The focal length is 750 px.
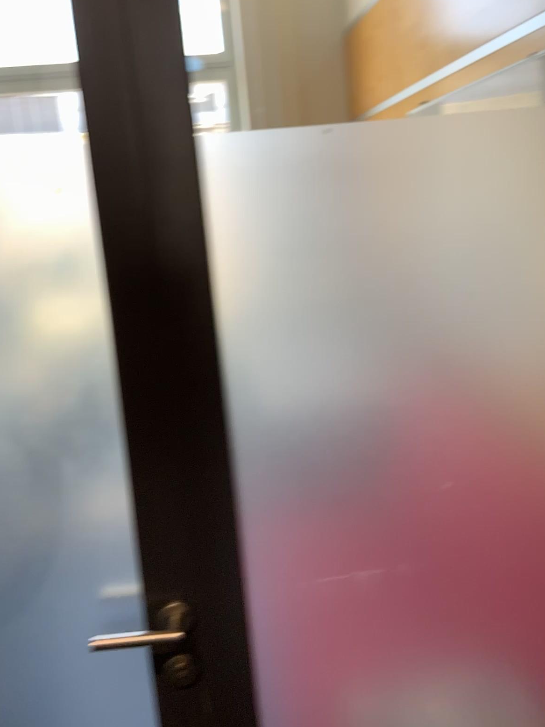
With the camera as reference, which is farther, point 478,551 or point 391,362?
point 478,551

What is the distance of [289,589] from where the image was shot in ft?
3.97

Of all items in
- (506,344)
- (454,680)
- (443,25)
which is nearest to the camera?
(506,344)

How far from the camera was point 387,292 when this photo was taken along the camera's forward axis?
1.14m

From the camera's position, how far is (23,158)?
1.06m

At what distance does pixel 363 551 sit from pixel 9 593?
1.80ft

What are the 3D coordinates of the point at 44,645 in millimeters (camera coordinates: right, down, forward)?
(-353, 436, 1200)

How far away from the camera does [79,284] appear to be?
1105mm

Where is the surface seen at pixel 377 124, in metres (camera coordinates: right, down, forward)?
(0.16, -0.37, 1.13)

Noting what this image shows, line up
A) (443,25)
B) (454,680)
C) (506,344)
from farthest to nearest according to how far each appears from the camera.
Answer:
(443,25), (454,680), (506,344)

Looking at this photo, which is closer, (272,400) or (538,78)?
(272,400)

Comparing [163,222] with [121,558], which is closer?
[163,222]

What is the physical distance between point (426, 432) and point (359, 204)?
0.37 m

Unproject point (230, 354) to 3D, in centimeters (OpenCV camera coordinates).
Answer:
(-6, -1, 113)

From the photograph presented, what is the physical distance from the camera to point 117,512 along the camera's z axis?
1.18 m

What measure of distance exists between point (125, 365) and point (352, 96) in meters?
3.73

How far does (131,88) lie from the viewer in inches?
40.2

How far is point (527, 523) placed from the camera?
4.05ft

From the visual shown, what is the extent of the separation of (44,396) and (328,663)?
0.62 meters

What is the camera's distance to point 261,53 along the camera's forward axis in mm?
4626

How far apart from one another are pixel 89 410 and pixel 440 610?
647mm

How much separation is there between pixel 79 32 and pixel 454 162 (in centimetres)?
57

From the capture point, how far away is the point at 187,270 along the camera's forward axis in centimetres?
106
